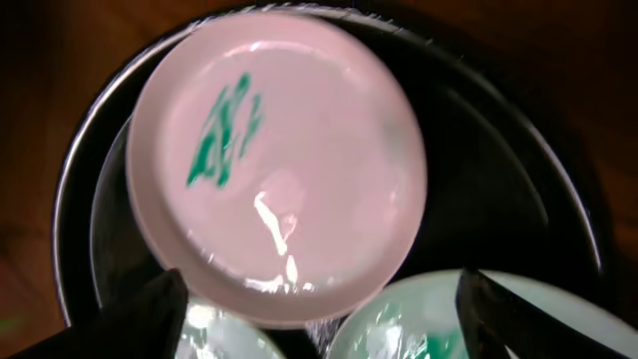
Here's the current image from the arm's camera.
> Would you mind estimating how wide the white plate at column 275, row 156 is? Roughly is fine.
0.18 m wide.
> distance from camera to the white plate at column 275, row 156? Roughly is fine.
Roughly 0.20 m.
